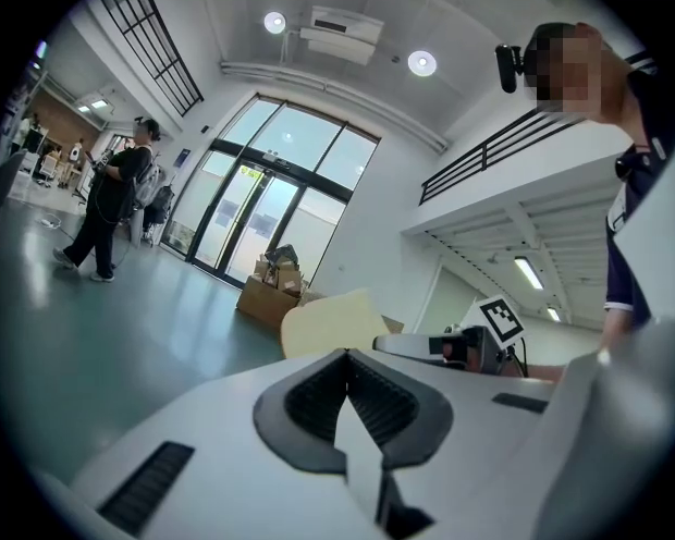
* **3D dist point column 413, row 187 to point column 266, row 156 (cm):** 317
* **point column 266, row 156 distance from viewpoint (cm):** 289
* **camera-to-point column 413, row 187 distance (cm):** 312
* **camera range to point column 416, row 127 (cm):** 279
